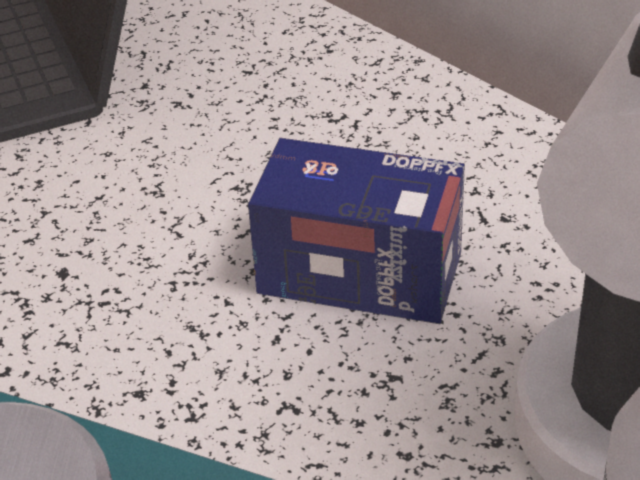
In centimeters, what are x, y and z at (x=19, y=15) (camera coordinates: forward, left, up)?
(107.3, 23.6, 17.6)

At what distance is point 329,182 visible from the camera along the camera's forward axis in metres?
0.810

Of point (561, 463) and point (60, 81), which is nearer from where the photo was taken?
point (561, 463)

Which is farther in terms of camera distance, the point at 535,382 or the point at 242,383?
the point at 242,383

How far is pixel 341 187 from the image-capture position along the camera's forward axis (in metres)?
0.806

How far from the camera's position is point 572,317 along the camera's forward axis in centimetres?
77.6

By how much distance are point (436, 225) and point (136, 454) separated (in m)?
0.318

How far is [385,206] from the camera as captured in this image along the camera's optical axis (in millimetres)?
792

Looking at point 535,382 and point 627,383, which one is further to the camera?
point 535,382

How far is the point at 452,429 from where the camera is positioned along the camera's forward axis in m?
0.764

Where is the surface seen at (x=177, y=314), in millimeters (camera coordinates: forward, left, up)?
(839, 87, -46)

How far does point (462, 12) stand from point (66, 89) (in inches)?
12.19

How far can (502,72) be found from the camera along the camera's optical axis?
1.064m

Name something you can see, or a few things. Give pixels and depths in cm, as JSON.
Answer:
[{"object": "box", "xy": [357, 229], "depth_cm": 79.0}]

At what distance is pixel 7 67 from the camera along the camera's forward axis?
102.1cm

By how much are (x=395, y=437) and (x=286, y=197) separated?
153 millimetres

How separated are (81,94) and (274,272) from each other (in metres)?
0.251

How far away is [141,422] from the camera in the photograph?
0.776m
